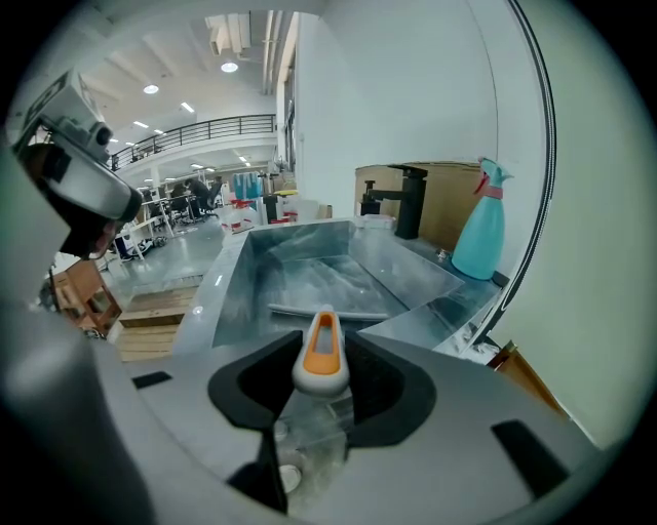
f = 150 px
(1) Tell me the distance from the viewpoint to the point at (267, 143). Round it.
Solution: 173 inches
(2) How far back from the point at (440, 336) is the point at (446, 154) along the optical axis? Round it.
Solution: 7 inches
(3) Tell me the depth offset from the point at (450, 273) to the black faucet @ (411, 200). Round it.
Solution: 4 inches
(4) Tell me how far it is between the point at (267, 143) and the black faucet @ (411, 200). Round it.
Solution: 240 inches
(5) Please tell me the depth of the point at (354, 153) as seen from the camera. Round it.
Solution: 27 inches
